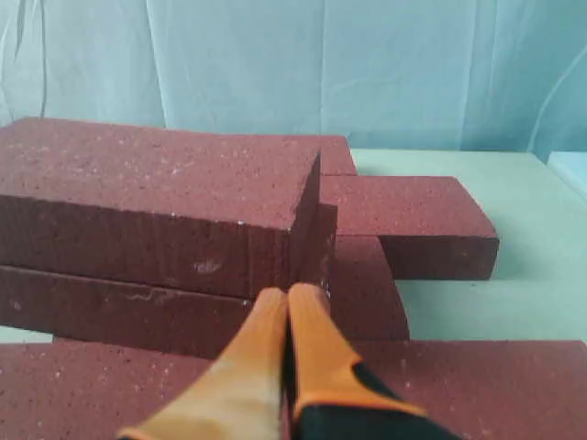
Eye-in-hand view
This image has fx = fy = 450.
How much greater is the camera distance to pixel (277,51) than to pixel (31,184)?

0.367 meters

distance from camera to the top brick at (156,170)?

0.277 meters

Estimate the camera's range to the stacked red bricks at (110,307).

0.274 meters

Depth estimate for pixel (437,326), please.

0.383 meters

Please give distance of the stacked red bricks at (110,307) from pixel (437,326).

0.260 meters

